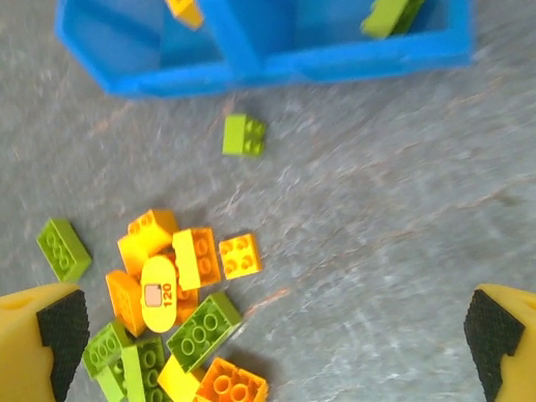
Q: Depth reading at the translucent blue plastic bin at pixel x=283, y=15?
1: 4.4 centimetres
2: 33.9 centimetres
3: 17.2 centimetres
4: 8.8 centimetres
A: 2
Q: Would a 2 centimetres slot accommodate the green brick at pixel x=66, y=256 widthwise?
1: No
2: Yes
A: 1
